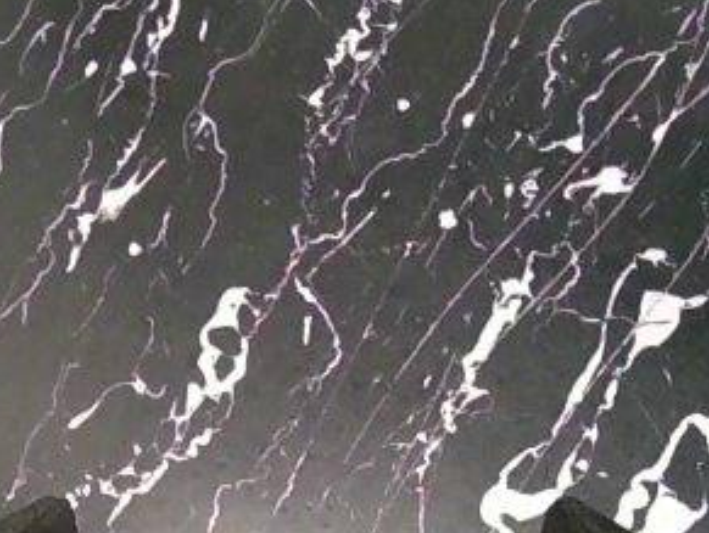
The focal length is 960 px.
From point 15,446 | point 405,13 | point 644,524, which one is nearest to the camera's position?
point 644,524

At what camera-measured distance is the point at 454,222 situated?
0.340 meters

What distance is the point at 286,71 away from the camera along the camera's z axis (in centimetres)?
38.7

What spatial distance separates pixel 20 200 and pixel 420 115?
19.2cm

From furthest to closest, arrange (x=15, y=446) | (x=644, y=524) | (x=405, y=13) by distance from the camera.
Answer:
1. (x=15, y=446)
2. (x=405, y=13)
3. (x=644, y=524)

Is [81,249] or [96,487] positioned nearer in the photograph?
[96,487]

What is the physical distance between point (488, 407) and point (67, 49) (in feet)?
0.850

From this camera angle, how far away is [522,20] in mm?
348

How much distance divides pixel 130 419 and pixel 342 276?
0.350 feet

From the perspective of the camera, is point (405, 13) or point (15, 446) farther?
point (15, 446)

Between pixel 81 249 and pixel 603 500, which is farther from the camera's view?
pixel 81 249

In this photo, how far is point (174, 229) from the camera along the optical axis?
0.392 meters

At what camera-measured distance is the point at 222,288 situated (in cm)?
37.5

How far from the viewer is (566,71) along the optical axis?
336 mm

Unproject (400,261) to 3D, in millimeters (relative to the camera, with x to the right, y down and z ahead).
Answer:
(16, -1, 345)

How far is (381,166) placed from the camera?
358mm

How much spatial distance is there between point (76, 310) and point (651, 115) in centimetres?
24.0

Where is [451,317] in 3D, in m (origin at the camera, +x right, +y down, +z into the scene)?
(0.033, 0.018, 0.331)

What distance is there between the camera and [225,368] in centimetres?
36.5

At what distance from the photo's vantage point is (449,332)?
0.330m

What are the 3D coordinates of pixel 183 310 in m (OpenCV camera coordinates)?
(-0.068, 0.018, 0.381)

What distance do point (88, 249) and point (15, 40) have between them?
0.119m

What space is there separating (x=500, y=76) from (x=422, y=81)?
29 mm
